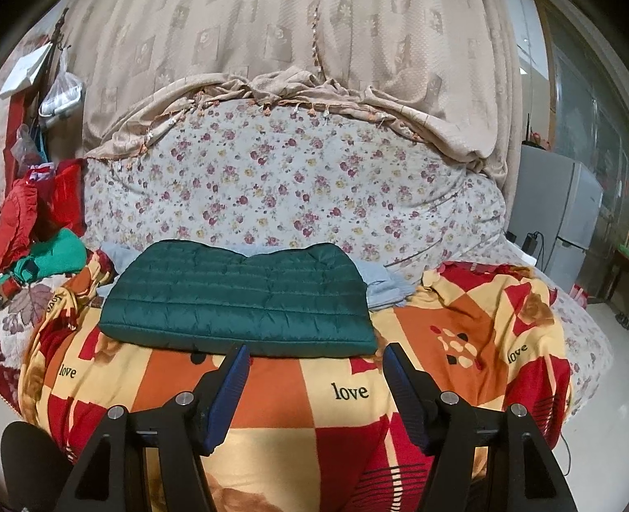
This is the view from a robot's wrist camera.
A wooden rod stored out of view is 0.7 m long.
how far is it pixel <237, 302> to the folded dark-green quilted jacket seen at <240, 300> Roughly 0.007 m
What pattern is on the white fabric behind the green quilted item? Small pink and purple flowers
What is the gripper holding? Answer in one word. Nothing
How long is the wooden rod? 0.7 m
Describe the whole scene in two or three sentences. A colourful checked blanket is spread over a piece of furniture draped with floral fabric, and a dark-green quilted item lies on top with pale-blue cloth behind it. Two black gripper parts reach in from the bottom of the view. Red and green items and plastic bags are on the left, and a grey fridge-like appliance stands on the right.
